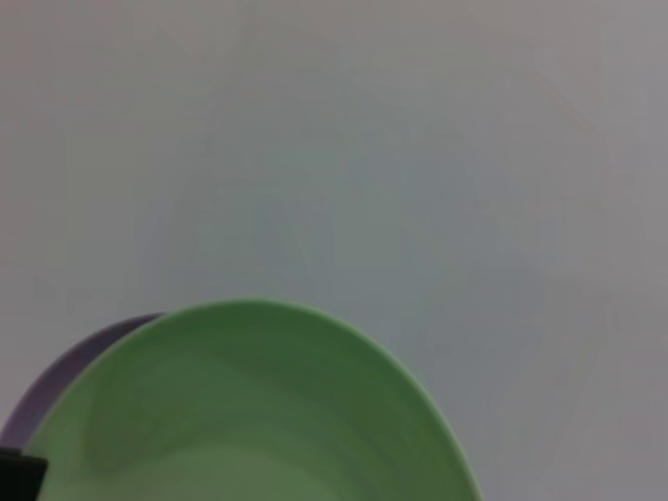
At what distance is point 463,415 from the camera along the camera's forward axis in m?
0.521

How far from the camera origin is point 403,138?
584mm

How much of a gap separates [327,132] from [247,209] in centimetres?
10.6

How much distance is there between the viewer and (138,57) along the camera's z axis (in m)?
0.653

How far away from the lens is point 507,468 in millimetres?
503

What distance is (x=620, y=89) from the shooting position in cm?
54.8

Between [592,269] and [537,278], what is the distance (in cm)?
4.4

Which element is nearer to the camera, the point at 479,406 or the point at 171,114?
the point at 479,406

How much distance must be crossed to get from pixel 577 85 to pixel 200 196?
35.9 centimetres

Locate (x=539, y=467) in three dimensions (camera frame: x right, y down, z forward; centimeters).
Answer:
(15.5, 16.8, 49.9)

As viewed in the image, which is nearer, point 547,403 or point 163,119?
point 547,403

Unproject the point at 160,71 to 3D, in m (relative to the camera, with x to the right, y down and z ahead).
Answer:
(-0.184, -0.184, 0.647)

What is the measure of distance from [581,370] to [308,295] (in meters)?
0.237

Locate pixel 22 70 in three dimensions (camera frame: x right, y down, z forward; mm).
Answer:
(-334, -191, 669)

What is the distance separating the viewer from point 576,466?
0.493m

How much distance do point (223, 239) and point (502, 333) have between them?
268mm

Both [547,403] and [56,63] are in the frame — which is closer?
[547,403]

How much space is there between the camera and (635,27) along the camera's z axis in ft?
1.821

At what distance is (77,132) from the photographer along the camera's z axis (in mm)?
649

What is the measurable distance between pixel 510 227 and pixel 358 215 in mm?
135

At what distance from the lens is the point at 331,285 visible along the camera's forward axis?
56.9cm
